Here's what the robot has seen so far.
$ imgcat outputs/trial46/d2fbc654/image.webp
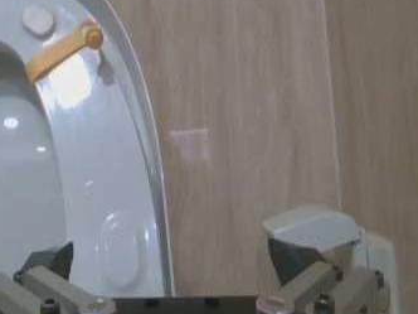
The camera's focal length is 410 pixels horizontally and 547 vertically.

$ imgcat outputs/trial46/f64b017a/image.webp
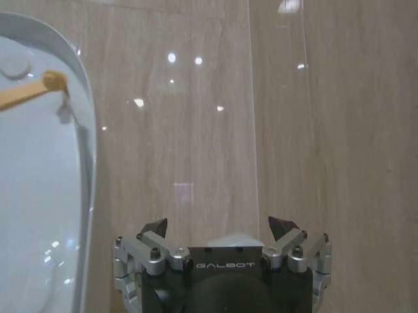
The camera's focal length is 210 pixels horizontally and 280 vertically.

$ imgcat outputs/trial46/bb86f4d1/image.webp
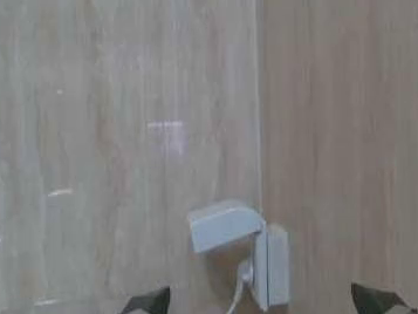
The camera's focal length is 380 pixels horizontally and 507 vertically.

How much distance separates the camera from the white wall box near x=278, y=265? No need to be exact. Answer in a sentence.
Seen from the camera, the white wall box near x=278, y=265 lies at a depth of 55 centimetres.

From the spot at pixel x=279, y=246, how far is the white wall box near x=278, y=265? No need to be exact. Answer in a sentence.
In the real scene, the spot at pixel x=279, y=246 and the white wall box near x=278, y=265 are separated by 2 centimetres, point to point.

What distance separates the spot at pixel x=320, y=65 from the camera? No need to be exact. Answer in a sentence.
Relative to the camera, the spot at pixel x=320, y=65 sits at a depth of 41 centimetres.

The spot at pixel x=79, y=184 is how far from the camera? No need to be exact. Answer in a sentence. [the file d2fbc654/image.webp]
Along the camera's viewing axis, the spot at pixel x=79, y=184 is 34 centimetres out.

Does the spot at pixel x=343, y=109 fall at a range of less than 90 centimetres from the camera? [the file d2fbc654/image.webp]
Yes

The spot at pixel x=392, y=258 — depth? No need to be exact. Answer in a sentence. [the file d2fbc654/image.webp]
The camera is separated from the spot at pixel x=392, y=258 by 51 centimetres.

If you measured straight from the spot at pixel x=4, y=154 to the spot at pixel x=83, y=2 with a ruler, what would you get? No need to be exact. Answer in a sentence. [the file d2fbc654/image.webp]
Measured in 3D, the distance from the spot at pixel x=4, y=154 to the spot at pixel x=83, y=2 is 15 centimetres.

